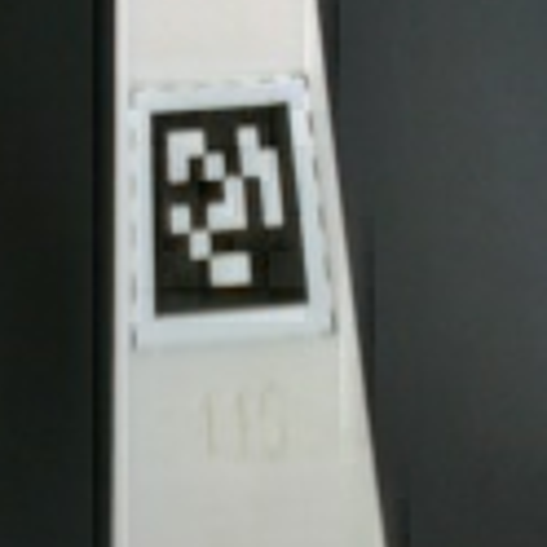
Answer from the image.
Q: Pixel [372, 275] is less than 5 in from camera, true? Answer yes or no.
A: no
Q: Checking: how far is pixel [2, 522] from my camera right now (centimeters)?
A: Roughly 17.8 cm.
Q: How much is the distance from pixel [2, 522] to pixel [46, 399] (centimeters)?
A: Approximately 2.2 cm.
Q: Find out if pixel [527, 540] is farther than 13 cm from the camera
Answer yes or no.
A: yes
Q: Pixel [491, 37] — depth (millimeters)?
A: Roughly 231 mm.
